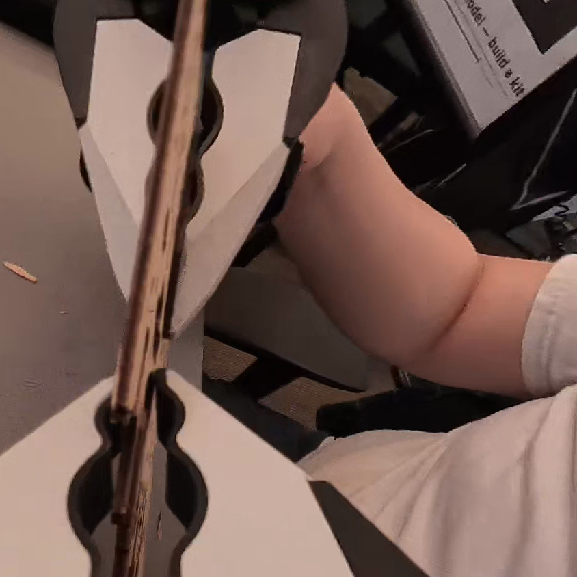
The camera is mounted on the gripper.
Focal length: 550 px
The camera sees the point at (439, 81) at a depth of 72.7 centimetres.
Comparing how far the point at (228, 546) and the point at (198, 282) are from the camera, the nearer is the point at (228, 546).
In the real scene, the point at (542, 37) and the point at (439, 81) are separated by 9.7 centimetres, point to point.
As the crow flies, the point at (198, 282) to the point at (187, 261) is 0.7 centimetres.
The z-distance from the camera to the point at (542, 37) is 66.3 centimetres.
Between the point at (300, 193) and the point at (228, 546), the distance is 28.7 centimetres.
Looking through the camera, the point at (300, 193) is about 34.9 centimetres away.
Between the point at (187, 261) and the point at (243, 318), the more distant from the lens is the point at (243, 318).
